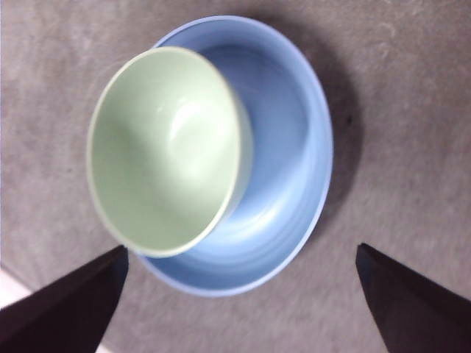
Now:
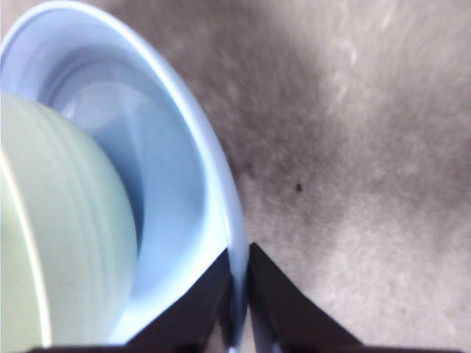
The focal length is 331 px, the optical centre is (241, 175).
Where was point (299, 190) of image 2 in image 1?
[350, 121]
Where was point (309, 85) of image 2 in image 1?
[362, 51]
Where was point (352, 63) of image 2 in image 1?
[392, 37]
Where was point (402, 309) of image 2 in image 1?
[417, 198]
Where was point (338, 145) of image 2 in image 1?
[380, 90]
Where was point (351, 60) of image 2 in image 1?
[392, 35]
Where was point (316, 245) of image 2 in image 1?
[359, 159]
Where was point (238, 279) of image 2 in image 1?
moved
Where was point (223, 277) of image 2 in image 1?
on the gripper
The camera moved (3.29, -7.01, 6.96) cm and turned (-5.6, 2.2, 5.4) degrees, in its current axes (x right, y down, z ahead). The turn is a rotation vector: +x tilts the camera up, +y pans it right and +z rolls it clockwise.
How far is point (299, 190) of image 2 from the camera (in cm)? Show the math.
In image 1: (350, 121)
Lens distortion: small
With the camera's turn undone = (350, 121) rotated by (5.6, -2.2, -5.4) degrees = (331, 78)
Shift in y = 78 - 190 = -112 px
Pixels from centre = 78 - 175 = -97 px
Depth = (focal length * move down - pixels from centre * move ahead) / shift = (331 * (-7.01) - (-97) * 6.96) / (-112) = (-2320.31 - (-675.12)) / (-112) = -1645.19 / (-112) = 14.7 cm
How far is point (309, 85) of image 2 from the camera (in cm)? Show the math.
In image 1: (362, 51)
Lens distortion: small
With the camera's turn undone = (362, 51) rotated by (5.6, -2.2, -5.4) degrees = (339, 4)
Shift in y = 4 - 85 = -81 px
Pixels from centre = 4 - 175 = -171 px
Depth = (focal length * move down - pixels from centre * move ahead) / shift = (331 * (-7.01) - (-171) * 6.96) / (-81) = (-2320.31 - (-1190.16)) / (-81) = -1130.15 / (-81) = 14.0 cm
